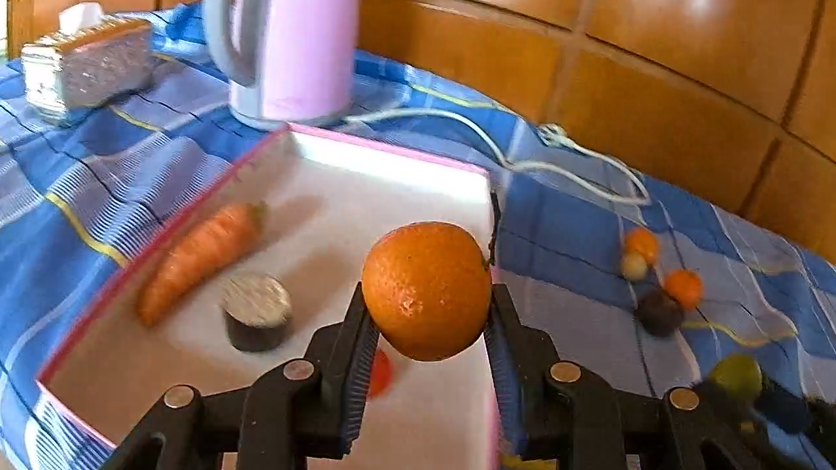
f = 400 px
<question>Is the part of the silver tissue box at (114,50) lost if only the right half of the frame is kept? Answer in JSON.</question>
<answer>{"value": "yes"}</answer>
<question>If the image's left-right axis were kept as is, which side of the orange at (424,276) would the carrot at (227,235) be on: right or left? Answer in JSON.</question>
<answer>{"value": "left"}</answer>
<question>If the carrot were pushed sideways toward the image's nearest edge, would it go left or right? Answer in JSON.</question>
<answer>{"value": "left"}</answer>
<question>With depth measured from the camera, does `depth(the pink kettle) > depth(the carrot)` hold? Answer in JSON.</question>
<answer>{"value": "yes"}</answer>
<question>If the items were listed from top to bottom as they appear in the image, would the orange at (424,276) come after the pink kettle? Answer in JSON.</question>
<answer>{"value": "yes"}</answer>
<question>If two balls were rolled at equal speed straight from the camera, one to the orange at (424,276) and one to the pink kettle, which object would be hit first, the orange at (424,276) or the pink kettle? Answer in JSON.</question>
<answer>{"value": "the orange"}</answer>
